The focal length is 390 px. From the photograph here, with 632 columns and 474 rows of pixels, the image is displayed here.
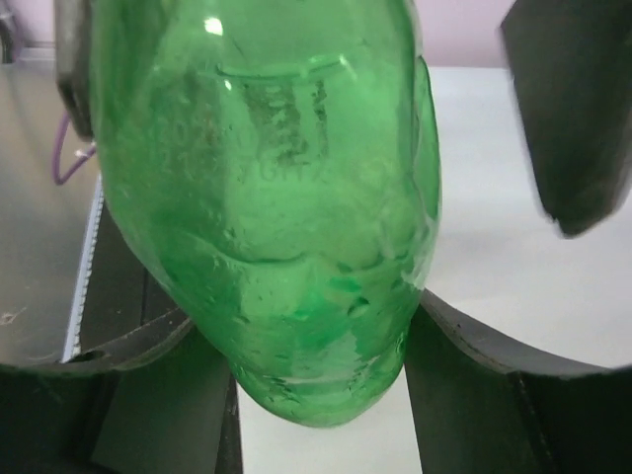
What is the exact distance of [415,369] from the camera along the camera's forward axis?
0.12 meters

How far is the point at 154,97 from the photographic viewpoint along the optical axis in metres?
0.06

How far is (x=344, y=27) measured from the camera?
6.2cm

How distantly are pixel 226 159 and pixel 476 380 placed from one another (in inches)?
2.38

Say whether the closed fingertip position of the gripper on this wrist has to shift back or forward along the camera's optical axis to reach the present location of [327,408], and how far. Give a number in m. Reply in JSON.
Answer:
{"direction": "back", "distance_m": 0.042}

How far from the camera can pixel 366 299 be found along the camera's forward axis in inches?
3.17

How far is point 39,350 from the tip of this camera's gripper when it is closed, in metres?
0.36

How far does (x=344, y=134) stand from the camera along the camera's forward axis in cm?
6.6

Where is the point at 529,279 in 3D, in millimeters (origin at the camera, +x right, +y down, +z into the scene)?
(270, 52, 495)

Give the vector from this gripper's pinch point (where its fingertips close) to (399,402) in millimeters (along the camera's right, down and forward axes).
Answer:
(80, 146, 235)

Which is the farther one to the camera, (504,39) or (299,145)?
(504,39)

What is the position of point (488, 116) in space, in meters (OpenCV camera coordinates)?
(0.310, -0.229, 0.709)

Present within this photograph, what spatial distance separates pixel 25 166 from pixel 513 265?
65.5 centimetres

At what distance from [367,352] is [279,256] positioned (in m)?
0.04

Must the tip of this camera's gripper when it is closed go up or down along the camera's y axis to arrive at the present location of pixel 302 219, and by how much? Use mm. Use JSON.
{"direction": "up", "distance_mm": 20}

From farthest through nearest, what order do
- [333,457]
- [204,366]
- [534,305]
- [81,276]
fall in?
[534,305] → [81,276] → [333,457] → [204,366]

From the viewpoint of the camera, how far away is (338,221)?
70mm

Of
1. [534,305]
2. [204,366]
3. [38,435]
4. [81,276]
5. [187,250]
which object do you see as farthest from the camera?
[534,305]

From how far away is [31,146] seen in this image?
0.52m

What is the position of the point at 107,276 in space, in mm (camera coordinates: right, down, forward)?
(-235, 40, 422)

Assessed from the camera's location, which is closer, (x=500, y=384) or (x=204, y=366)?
(x=500, y=384)

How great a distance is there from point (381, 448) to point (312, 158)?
1.194 ft

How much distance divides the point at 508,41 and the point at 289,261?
87 millimetres

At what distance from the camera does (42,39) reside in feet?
2.16

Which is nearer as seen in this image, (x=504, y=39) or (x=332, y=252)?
(x=332, y=252)

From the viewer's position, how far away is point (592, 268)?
0.52 metres

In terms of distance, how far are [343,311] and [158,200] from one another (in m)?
0.04
